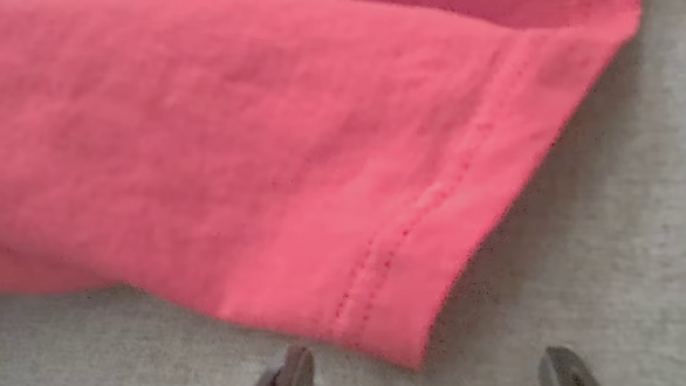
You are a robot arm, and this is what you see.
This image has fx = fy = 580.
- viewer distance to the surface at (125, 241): 12.8 cm.
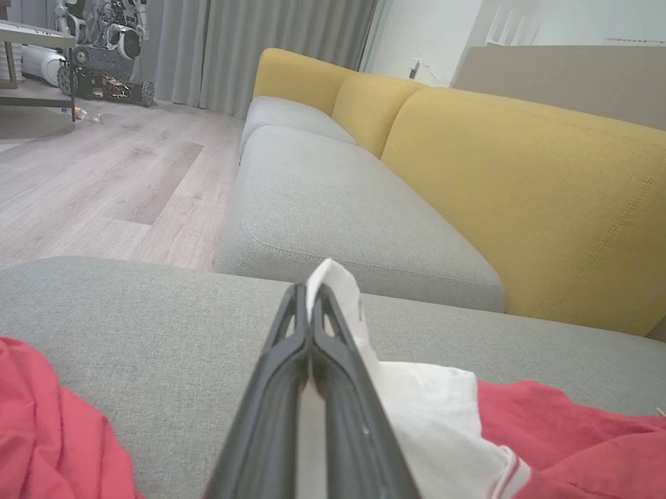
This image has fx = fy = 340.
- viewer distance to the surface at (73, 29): 249.8 cm.
